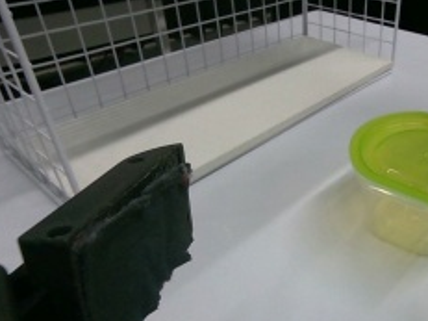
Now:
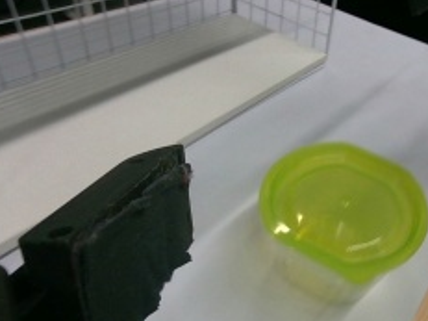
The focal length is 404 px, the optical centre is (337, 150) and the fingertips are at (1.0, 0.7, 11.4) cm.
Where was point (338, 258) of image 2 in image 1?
out of view
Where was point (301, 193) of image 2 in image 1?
[386, 152]
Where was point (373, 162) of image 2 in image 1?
out of view
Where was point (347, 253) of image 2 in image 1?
out of view
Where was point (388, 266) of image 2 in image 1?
out of view
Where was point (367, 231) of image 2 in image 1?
out of view
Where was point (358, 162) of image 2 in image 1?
out of view
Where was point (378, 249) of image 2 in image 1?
out of view
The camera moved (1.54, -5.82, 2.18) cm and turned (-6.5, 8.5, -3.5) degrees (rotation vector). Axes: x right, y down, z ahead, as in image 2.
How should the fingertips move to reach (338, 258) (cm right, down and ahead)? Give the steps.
In image 1: out of view, so can't triangulate
Depth by eye: about 21.5 cm
Right of the camera = (x - centre x) * depth / focal length = (338 - 337) * 21.5 / 404 = 0.1 cm
Down from the camera = (y - centre y) * depth / focal length = (258 - 150) * 21.5 / 404 = 5.7 cm
From the fingertips = (right, down, depth) - fingertips = (0.1, 5.7, 21.5) - (1.0, 0.7, 11.4) = (-0.9, 5.0, 10.1) cm
Would the fingertips close on that exact spot? no
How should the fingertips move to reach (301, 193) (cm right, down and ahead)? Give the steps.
In image 1: (386, 152)
Lens distortion: small
With the camera's turn undone = (386, 152) rotated by (6.5, -8.5, 3.5) degrees = (327, 107)
Parallax in y = 107 - 193 = -86 px
Pixels from centre = 107 - 150 = -43 px
Depth = (focal length * move down - pixels from centre * move ahead) / parallax = (404 * (-5.82) - (-43) * 2.18) / (-86) = (-2351.28 - (-93.74)) / (-86) = -2257.54 / (-86) = 26.3 cm
Right of the camera = (x - centre x) * depth / focal length = (301 - 337) * 26.3 / 404 = -2.3 cm
Down from the camera = (y - centre y) * depth / focal length = (193 - 150) * 26.3 / 404 = 2.8 cm
From the fingertips = (right, down, depth) - fingertips = (-2.3, 2.8, 26.3) - (1.0, 0.7, 11.4) = (-3.3, 2.1, 14.9) cm
Would the fingertips close on that exact spot? no
